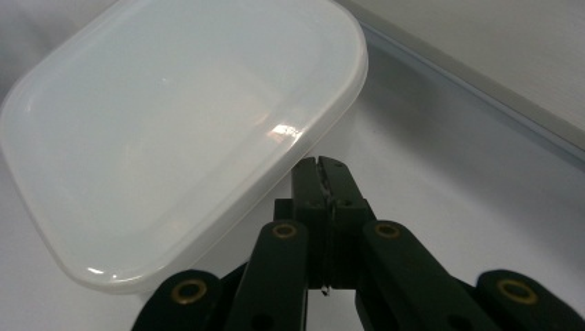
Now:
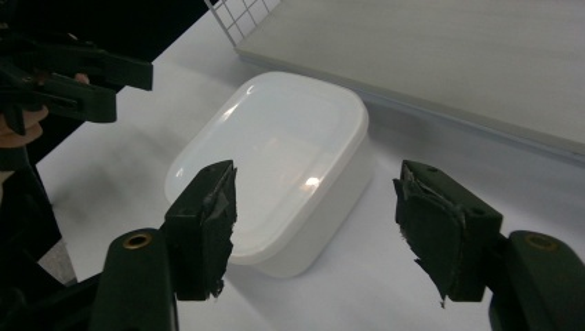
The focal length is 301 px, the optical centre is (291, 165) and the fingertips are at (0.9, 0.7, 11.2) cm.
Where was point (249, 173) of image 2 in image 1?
[143, 122]
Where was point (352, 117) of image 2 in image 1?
[343, 63]
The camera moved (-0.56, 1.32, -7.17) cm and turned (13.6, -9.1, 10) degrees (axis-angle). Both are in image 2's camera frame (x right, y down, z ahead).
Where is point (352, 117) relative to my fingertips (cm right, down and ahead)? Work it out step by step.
Same point in image 1: (343, 63)
Lens distortion: small
Without the rotation = (343, 63) rotated by (-13.6, 9.1, -10) degrees = (377, 124)
Disparity in x = 377 - 352 = 25 px
Pixels from centre = 377 - 291 = 86 px
Depth = (focal length * move right - pixels from centre * move ahead) / disparity = (301 * (-0.56) - 86 * (-7.17)) / 25 = (-168.56 - (-616.62)) / 25 = 448.06 / 25 = 17.9 cm
Right of the camera = (x - centre x) * depth / focal length = (352 - 291) * 17.9 / 301 = 3.6 cm
Down from the camera = (y - centre y) * depth / focal length = (117 - 165) * 17.9 / 301 = -2.9 cm
Offset = (right, down, depth) - fingertips = (3.6, -2.9, 17.9) - (0.9, 0.7, 11.2) = (2.7, -3.6, 6.7) cm
Is that point where the fingertips would close? no
